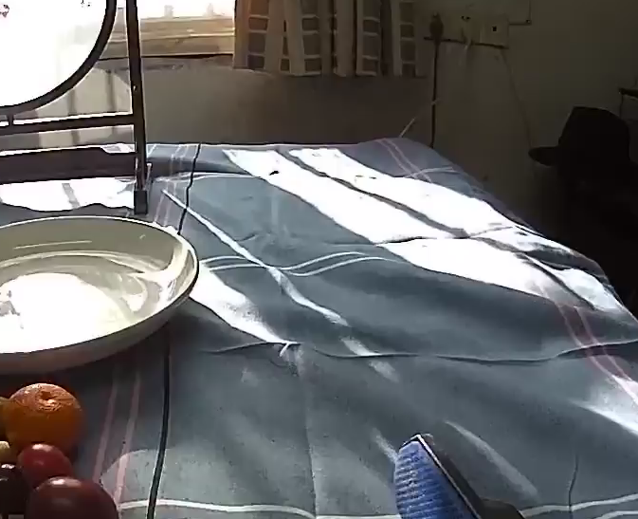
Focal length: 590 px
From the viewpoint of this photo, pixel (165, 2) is 134 cm away.
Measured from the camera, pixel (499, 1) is 140 cm away.
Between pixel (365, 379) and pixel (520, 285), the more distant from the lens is pixel (520, 285).
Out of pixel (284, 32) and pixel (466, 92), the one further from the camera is pixel (466, 92).
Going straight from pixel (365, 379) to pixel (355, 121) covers 111 cm.
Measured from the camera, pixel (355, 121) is 140 cm away.
